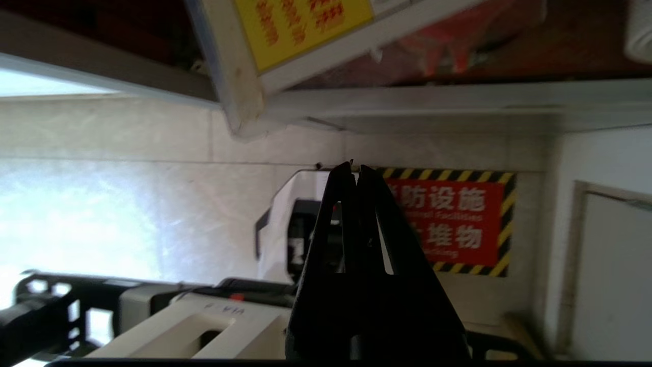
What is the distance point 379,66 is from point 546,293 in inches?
44.28

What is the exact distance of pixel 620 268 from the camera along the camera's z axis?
78.6 cm

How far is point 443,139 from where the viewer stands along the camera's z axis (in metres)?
1.218

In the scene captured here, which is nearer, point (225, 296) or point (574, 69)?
point (574, 69)

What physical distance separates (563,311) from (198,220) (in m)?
1.461

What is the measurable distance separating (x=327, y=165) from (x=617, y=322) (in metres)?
0.977

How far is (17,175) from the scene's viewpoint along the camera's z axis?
1798 millimetres

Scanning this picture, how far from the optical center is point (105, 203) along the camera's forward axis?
1684 millimetres

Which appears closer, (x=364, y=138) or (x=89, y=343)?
(x=89, y=343)

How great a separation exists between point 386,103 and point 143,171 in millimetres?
1579

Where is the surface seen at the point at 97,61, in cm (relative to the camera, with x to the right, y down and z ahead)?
(-12.9, -6.9, 18.1)

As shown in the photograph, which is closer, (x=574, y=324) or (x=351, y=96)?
(x=351, y=96)

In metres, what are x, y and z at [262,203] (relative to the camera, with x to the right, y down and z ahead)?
(-0.286, 0.076, 1.444)

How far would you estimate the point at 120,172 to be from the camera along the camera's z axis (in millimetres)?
1631

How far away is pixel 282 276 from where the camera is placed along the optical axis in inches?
46.97

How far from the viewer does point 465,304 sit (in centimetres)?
127.6

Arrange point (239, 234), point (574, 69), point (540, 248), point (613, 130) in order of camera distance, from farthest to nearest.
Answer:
1. point (239, 234)
2. point (540, 248)
3. point (613, 130)
4. point (574, 69)

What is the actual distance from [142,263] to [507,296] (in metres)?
1.687

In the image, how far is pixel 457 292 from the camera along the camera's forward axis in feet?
4.186

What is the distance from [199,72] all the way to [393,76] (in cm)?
18.9

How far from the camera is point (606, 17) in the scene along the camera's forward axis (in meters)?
0.286

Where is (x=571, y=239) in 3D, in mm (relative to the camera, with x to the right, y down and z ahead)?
(727, 160, 974)

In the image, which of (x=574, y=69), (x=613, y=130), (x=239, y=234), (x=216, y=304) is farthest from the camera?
(x=239, y=234)
